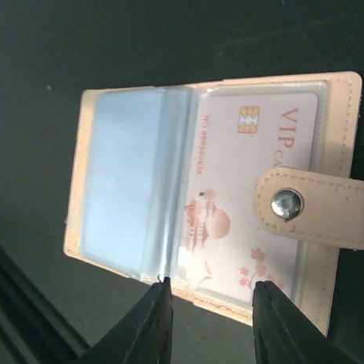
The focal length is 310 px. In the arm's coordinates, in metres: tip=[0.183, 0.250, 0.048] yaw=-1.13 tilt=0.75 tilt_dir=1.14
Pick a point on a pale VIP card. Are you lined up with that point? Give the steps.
Pale VIP card: at (246, 158)
Spot straight below the gripper: (258, 279)
Error right in the picture ~ -0.003 m
Error up in the picture ~ 0.050 m
Picture right, in the arm's axes = (cos(yaw), sin(yaw)) = (cos(-1.13), sin(-1.13)) = (0.427, -0.904)
Picture up, in the arm's axes = (-sin(yaw), cos(yaw)) = (0.904, 0.427)
Move = error right * picture right + error up * picture up = -0.003 * (0.427, -0.904) + 0.050 * (0.904, 0.427) = (0.044, 0.024) m
Goal = tip + move = (0.183, 0.250) + (0.044, 0.024) = (0.227, 0.274) m
Distance to move = sqrt(0.044**2 + 0.024**2) = 0.050 m
Lined up (within 0.02 m)? 0.050 >= 0.02, so no
